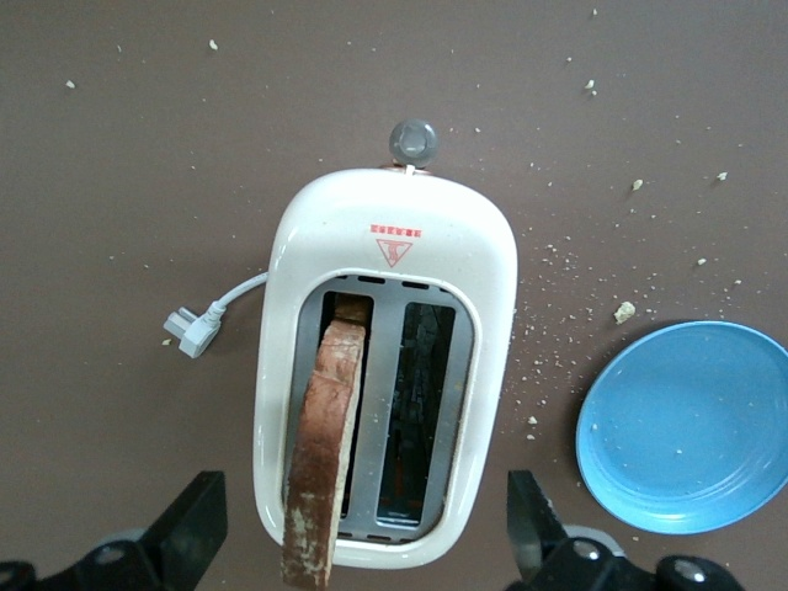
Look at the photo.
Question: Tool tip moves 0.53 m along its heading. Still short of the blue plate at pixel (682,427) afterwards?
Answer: No

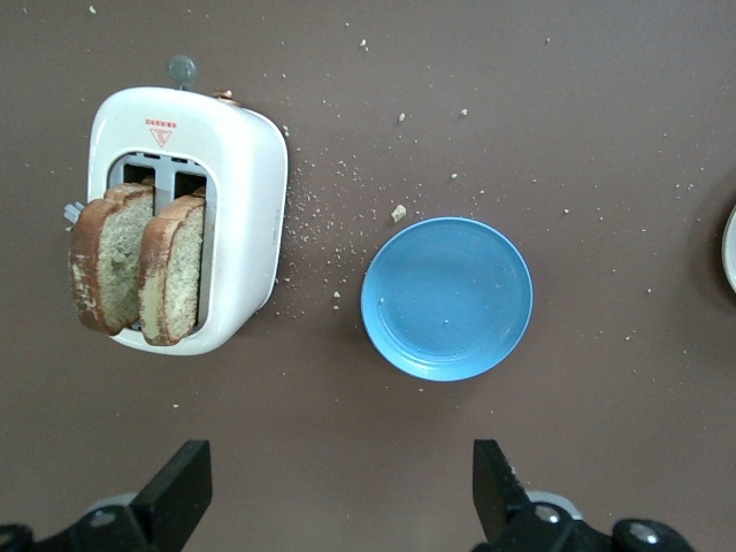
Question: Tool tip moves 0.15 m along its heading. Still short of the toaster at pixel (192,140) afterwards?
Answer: Yes

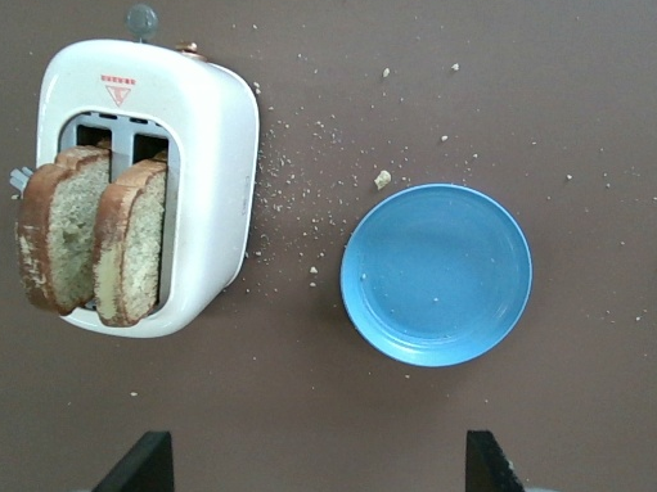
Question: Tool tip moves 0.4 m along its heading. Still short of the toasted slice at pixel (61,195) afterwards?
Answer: No

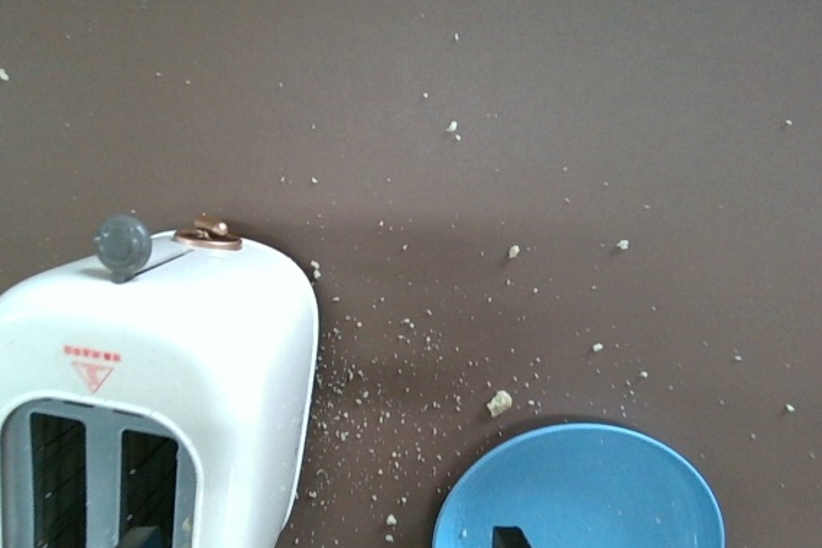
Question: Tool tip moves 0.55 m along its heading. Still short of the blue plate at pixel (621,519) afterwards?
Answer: No

